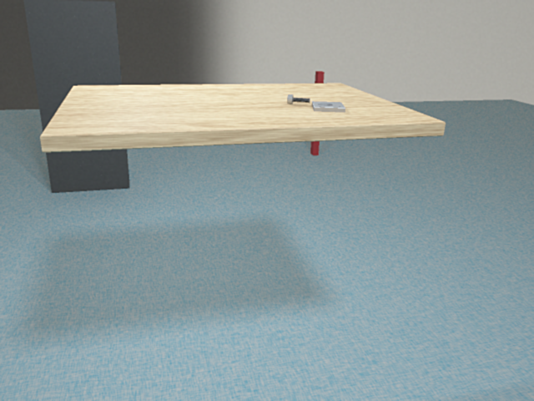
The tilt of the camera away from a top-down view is 68°.
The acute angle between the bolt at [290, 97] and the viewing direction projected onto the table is 78°.
